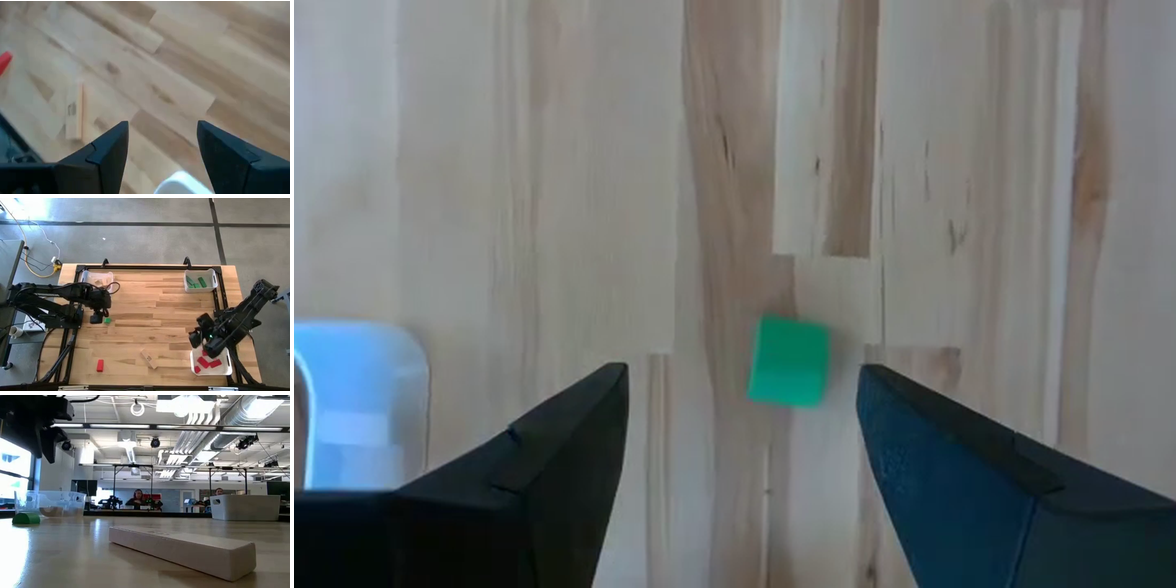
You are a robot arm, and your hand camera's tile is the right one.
- How far sideways must you move the gripper to be aligned with the green cube at pixel (788,360)? Measure in inches. Format: JSON Positive means right.
- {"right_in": 1.0}
- From the fingertips, how far forward (along the gripper axis) is the green cube at pixel (788,360)? Measure in inches. Format: JSON
- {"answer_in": 4.4}
